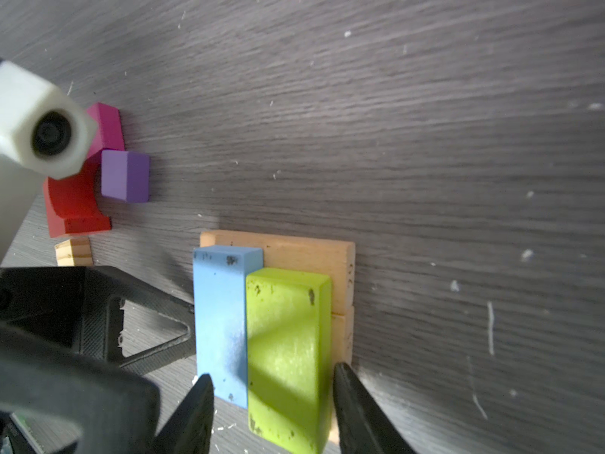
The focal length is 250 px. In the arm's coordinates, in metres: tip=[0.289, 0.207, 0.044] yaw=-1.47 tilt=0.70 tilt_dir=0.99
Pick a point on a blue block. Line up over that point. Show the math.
Blue block: at (223, 263)
Spot straight below the gripper: (273, 373)
Error right in the image: about -0.022 m
Error up in the image: about 0.036 m
Image right, in the arm's axes = (cos(yaw), sin(yaw)) = (cos(-1.47), sin(-1.47)) = (0.101, -0.995)
Image up, in the arm's axes = (-sin(yaw), cos(yaw)) = (0.995, 0.101)
Move = error right * image right + error up * image up = -0.022 * (0.101, -0.995) + 0.036 * (0.995, 0.101) = (0.034, 0.026) m
Goal = tip + move = (0.289, 0.207) + (0.034, 0.026) = (0.323, 0.233) m
Distance to move = sqrt(0.034^2 + 0.026^2) = 0.043 m
Already lined up (within 0.02 m)? 0.043 >= 0.02, so no
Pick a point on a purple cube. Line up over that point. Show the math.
Purple cube: at (124, 166)
Spot straight below the gripper: (273, 373)
Error right in the image: about -0.111 m
Error up in the image: about 0.084 m
Image right, in the arm's axes = (cos(yaw), sin(yaw)) = (cos(-1.47), sin(-1.47)) = (0.101, -0.995)
Image up, in the arm's axes = (-sin(yaw), cos(yaw)) = (0.995, 0.101)
Move = error right * image right + error up * image up = -0.111 * (0.101, -0.995) + 0.084 * (0.995, 0.101) = (0.072, 0.119) m
Goal = tip + move = (0.289, 0.207) + (0.072, 0.119) = (0.361, 0.326) m
Distance to move = sqrt(0.072^2 + 0.119^2) = 0.139 m
Already lined up (within 0.02 m)? 0.139 >= 0.02, so no
